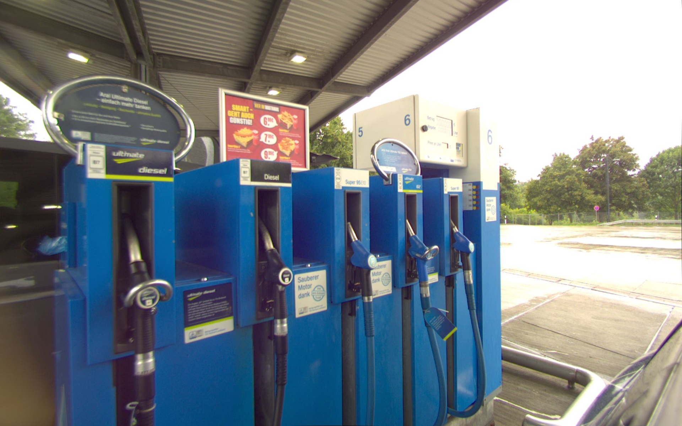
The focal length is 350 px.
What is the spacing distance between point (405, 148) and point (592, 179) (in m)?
59.6

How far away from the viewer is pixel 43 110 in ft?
41.3

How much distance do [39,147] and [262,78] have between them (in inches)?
53.5

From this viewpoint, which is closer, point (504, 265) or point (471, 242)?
point (504, 265)

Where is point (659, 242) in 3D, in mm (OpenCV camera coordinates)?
(16372, 1632, 17885)

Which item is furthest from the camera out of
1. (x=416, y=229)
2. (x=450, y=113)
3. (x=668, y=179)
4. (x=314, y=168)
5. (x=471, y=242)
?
(x=668, y=179)

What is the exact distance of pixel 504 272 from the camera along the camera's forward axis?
8604 millimetres

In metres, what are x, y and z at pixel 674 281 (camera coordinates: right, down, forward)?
(7.09, 1.46, 7.39)

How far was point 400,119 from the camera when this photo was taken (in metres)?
1.97

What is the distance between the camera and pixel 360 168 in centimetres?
155

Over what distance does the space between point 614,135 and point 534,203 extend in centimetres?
1476

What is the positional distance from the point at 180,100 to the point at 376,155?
106 centimetres

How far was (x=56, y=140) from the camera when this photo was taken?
6.70 ft

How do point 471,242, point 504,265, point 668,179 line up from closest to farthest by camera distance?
point 504,265
point 471,242
point 668,179

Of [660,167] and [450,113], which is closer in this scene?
[450,113]

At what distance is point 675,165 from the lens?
157ft

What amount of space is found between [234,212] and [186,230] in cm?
60

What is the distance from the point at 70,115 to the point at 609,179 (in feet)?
196

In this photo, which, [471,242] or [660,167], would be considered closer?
[471,242]

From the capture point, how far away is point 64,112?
12999mm

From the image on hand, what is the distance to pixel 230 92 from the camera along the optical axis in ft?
4.76

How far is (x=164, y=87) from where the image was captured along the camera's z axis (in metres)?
1.03

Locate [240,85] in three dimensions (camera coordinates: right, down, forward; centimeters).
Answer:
(-37, -46, 136)
